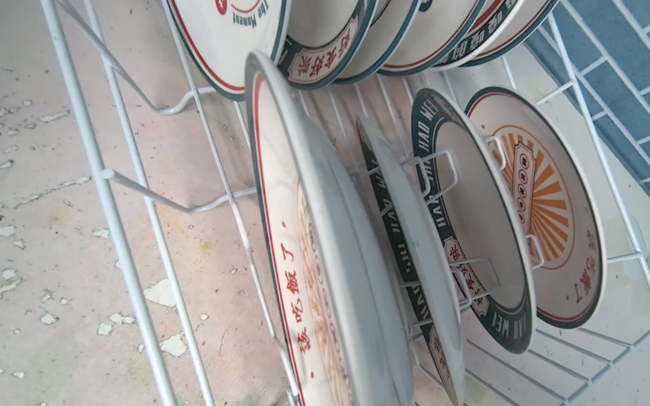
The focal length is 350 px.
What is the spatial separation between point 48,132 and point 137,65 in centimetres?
7.4

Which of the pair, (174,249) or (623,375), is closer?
(174,249)

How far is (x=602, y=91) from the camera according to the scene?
41.6 cm

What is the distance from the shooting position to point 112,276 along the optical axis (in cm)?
26.8

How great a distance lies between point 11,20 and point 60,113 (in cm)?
6.8

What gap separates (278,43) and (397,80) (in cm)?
20.2

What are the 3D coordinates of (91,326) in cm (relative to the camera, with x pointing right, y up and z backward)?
(-15.0, -7.8, -25.8)

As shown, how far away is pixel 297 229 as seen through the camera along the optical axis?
170mm

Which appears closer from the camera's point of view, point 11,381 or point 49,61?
point 11,381

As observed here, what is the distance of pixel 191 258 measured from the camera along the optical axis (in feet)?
0.916

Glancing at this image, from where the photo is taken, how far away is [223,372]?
263 millimetres

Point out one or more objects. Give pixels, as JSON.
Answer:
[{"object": "white wire dish rack", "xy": [105, 173]}]

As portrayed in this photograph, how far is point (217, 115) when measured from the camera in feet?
1.020

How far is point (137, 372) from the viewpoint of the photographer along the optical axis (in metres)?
0.255

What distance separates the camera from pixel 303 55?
26.0cm

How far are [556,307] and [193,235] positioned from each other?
277 millimetres

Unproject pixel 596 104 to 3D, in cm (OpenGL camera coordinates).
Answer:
(37.9, 13.1, -43.3)

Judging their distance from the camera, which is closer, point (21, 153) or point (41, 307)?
point (41, 307)
